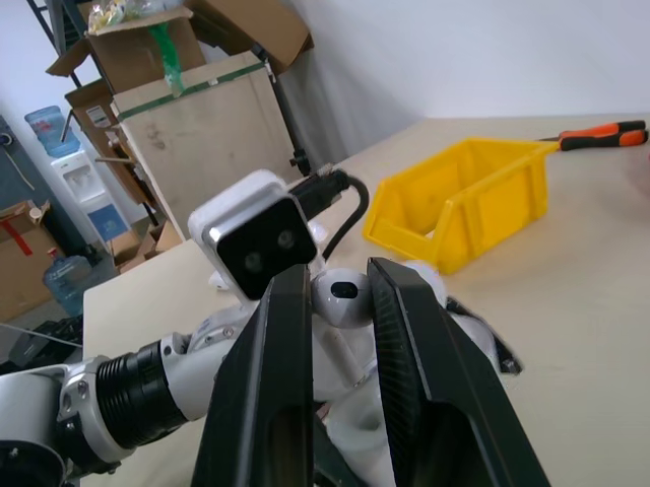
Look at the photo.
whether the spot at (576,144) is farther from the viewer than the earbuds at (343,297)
Yes.
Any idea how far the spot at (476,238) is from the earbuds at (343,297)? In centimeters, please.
~32.4 cm.
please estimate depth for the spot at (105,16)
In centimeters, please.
~97.3 cm.
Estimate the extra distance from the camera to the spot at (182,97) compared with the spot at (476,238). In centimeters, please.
~72.6 cm.
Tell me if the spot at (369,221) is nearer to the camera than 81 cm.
Yes.
